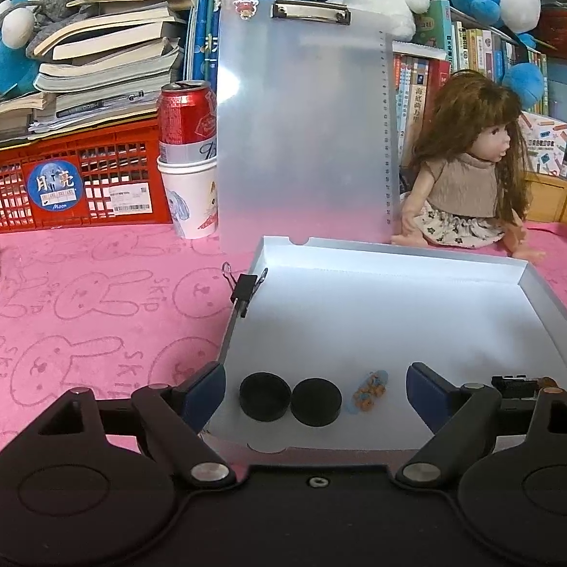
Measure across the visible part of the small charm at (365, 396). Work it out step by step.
True size ≈ 3.7 cm
Edges: (352, 413), (386, 372)
Size in the image = √((386 - 352)² + (413 - 372)²) = 53 px
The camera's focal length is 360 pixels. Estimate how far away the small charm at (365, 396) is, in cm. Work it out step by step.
Distance = focal length · true size / size in the image = 360 · 3.7 / 53 = 25.1 cm
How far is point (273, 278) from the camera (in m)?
0.349
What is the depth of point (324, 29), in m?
0.372
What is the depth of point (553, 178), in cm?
49.8
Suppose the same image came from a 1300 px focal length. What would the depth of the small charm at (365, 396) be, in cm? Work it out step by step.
Distance = focal length · true size / size in the image = 1300 · 3.7 / 53 = 90.8 cm
